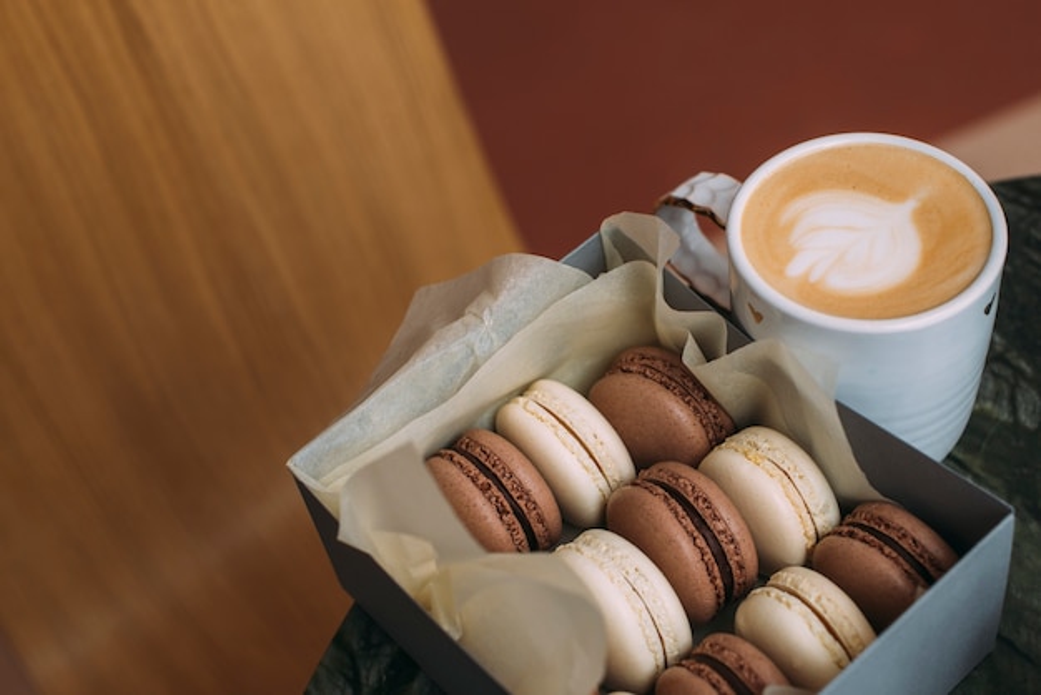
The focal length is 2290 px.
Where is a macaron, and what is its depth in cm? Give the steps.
Position in the image: (687, 536)
Edges: (637, 476), (740, 596)
Apparent size = sqrt((740 - 637)**2 + (596 - 476)**2) = 158 px
Physical size ~ 4.8 cm
Depth = focal length * physical size / apparent size = 2290 * 4.8 / 158 = 69.6 cm
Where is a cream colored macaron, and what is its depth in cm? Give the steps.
Position in the image: (804, 625)
Edges: (745, 597), (858, 654)
Apparent size = sqrt((858 - 745)**2 + (654 - 597)**2) = 127 px
Physical size ~ 3.7 cm
Depth = focal length * physical size / apparent size = 2290 * 3.7 / 127 = 66.7 cm
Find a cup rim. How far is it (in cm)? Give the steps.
Position in the image: (847, 321)
Edges: (727, 225), (1006, 248)
Apparent size = sqrt((1006 - 727)**2 + (248 - 225)**2) = 280 px
Physical size ~ 8.6 cm
Depth = focal length * physical size / apparent size = 2290 * 8.6 / 280 = 70.3 cm
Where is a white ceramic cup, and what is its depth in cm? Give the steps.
Position in the image: (858, 349)
Edges: (675, 190), (975, 389)
Apparent size = sqrt((975 - 675)**2 + (389 - 190)**2) = 360 px
Physical size ~ 11.0 cm
Depth = focal length * physical size / apparent size = 2290 * 11.0 / 360 = 70.0 cm
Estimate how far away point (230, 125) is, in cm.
90.2
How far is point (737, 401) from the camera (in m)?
0.726
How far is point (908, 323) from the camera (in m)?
0.686
